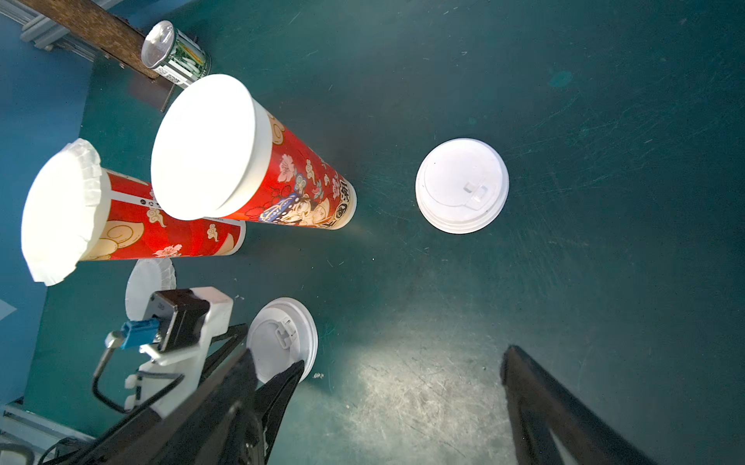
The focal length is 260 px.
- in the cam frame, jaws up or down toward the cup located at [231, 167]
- Up, as the camera sees it.
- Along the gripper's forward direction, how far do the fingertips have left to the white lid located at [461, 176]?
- The white lid located at [461, 176] is 0.186 metres ahead.
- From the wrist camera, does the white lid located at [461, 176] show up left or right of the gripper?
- Confirmed: right.
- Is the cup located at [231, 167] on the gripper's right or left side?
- Hmm, left.
